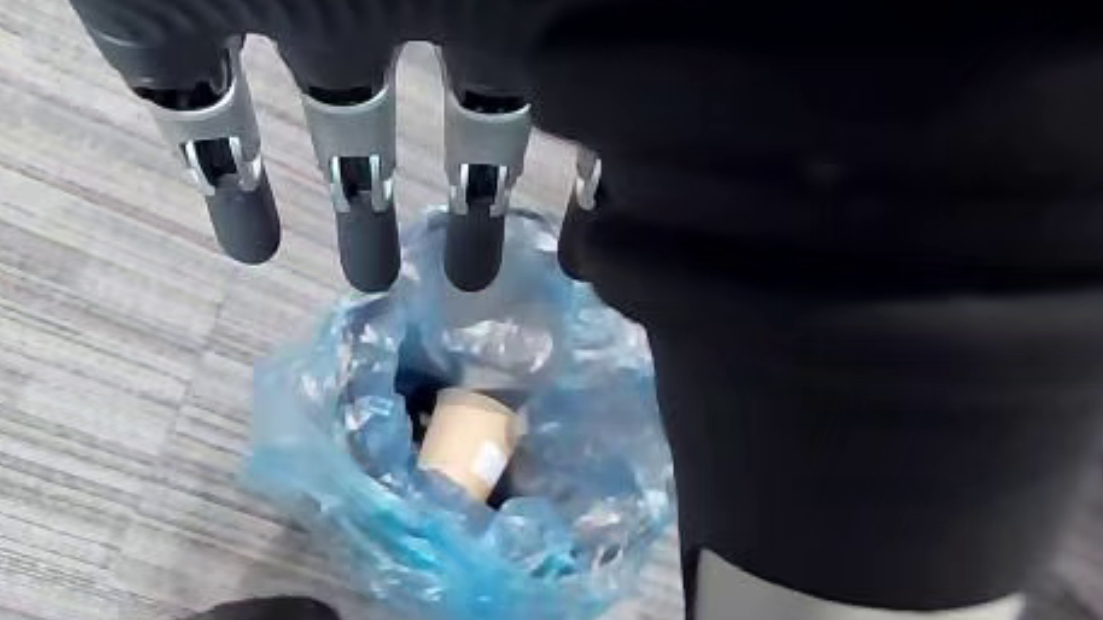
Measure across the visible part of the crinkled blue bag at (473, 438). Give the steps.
True size ≈ 21.0 cm
Endpoints: (349, 300), (617, 598)
Size in pixels = sqrt((617 - 349)^2 + (598 - 300)^2) = 401 px
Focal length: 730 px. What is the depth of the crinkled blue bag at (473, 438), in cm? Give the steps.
Distance from the camera = focal length * true size / size in pixels = 730 * 21.0 / 401 = 38.2 cm
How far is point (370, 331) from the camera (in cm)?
37.3
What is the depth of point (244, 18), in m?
0.076
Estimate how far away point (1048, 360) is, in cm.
5.0
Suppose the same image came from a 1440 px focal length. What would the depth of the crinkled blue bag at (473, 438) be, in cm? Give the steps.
Distance from the camera = focal length * true size / size in pixels = 1440 * 21.0 / 401 = 75.4 cm
